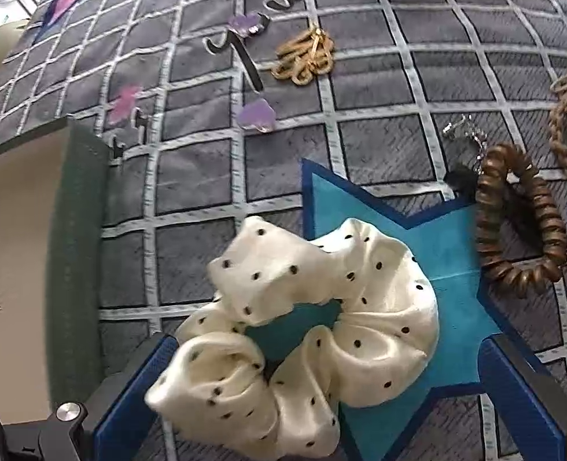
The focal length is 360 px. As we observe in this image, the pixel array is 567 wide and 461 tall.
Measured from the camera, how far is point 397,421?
11.6cm

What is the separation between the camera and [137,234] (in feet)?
0.514

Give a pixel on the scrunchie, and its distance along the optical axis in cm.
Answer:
(306, 341), 11.2 cm

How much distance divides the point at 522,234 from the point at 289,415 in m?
0.115

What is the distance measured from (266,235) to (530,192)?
0.107 m

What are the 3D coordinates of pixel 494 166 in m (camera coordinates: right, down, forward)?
(0.078, -0.024, 0.114)

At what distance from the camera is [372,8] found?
0.571 feet

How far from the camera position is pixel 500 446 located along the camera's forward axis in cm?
10.3

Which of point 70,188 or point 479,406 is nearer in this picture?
point 479,406

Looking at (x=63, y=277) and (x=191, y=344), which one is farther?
(x=63, y=277)

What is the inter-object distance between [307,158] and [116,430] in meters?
0.125

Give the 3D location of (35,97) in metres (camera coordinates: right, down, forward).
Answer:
(-0.193, -0.100, 0.211)

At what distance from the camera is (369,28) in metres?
0.169

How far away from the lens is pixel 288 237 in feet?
0.347

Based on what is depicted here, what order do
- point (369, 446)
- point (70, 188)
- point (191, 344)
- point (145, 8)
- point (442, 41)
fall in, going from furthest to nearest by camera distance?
point (145, 8), point (442, 41), point (70, 188), point (369, 446), point (191, 344)

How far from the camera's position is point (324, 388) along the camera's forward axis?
107 mm

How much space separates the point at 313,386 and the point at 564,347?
0.348ft

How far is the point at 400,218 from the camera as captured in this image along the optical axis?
0.137 metres
